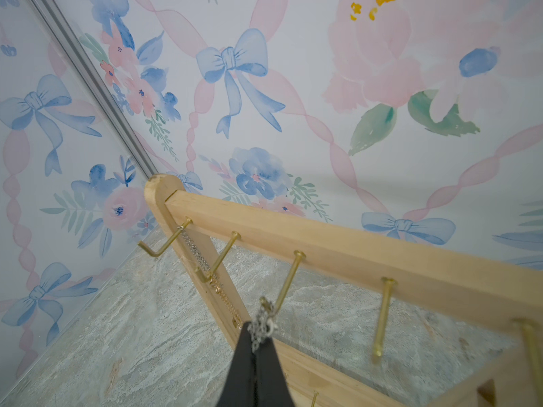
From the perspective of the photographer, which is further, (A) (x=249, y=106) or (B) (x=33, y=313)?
(B) (x=33, y=313)

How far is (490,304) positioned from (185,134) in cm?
57.0

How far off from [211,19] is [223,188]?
0.354 metres

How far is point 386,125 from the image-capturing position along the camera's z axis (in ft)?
1.124

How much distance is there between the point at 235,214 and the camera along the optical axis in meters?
0.135

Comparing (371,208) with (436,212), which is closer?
(436,212)

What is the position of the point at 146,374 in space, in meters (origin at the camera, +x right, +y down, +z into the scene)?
(-0.235, 0.299, 0.414)

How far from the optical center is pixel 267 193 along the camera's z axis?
550mm

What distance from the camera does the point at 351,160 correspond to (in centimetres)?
40.2

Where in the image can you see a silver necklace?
(264, 322)

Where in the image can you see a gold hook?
(289, 279)

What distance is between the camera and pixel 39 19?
443 mm

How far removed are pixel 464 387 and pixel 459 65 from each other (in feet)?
0.966

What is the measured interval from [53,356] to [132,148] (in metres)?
0.498

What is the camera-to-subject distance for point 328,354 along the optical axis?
15.24 inches

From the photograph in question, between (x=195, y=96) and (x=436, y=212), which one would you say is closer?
(x=436, y=212)

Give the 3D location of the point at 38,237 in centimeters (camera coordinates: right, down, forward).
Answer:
(-53.9, 7.4, 49.5)

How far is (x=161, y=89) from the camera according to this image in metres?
0.479

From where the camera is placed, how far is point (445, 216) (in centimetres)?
39.6
